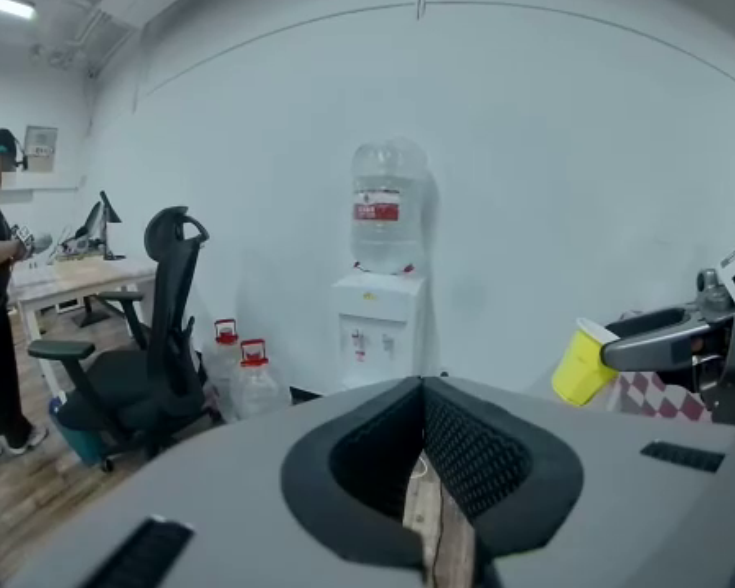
I want to know how far point (608, 223) is from the camera. -> 26.3 inches
Quick one: point (200, 136) nearer the lens than point (426, 104)? -> No
Give me the depth of point (514, 369). -> 38.4 inches
At what distance from the camera does point (414, 303) appear? -> 30.3 inches
Find the distance between point (501, 84) and the camera. -> 25.8 inches
how far away is point (414, 303) from point (514, 369) -> 24.8 inches
